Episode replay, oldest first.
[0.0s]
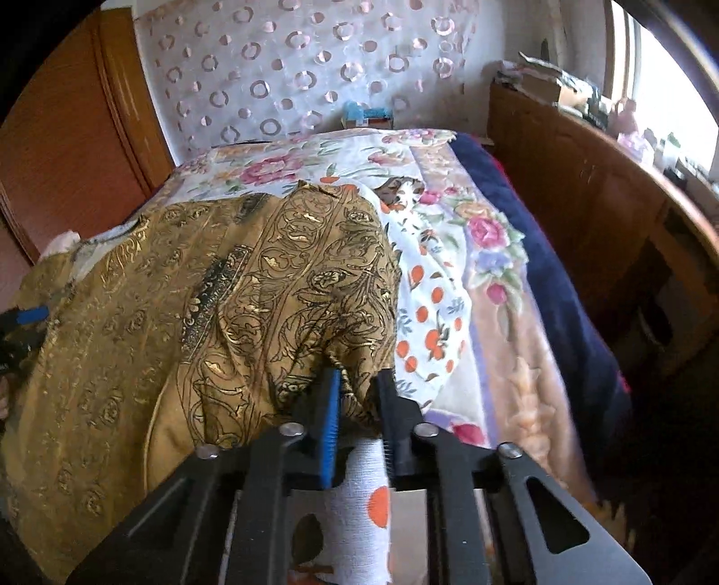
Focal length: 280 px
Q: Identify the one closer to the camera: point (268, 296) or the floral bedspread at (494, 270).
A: point (268, 296)
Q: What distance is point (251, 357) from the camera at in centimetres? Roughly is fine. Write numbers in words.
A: twelve centimetres
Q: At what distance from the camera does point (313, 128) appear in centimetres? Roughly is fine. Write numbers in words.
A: one hundred sixty-six centimetres
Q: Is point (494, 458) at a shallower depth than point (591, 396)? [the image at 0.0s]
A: yes
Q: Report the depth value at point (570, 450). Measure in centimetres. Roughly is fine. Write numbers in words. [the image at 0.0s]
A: thirty-two centimetres
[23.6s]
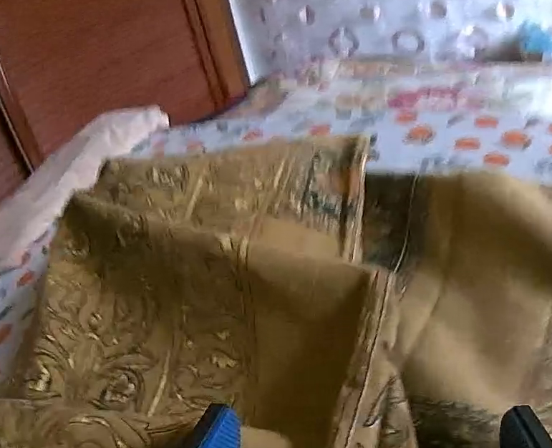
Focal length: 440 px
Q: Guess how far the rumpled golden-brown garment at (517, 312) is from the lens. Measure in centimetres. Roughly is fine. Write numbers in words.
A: fourteen centimetres
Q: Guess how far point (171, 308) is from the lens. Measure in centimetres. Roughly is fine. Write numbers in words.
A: seventeen centimetres
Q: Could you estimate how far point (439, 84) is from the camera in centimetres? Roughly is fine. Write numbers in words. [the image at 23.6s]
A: one hundred sixteen centimetres
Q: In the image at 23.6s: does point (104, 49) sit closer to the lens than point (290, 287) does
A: no
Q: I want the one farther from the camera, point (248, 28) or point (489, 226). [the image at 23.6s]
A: point (248, 28)
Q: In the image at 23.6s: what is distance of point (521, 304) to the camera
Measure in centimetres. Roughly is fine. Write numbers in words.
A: fifteen centimetres
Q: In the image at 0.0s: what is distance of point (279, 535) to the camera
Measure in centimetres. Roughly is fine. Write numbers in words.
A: four centimetres
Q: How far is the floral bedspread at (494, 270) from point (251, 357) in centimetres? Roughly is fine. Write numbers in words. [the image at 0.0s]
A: sixty centimetres
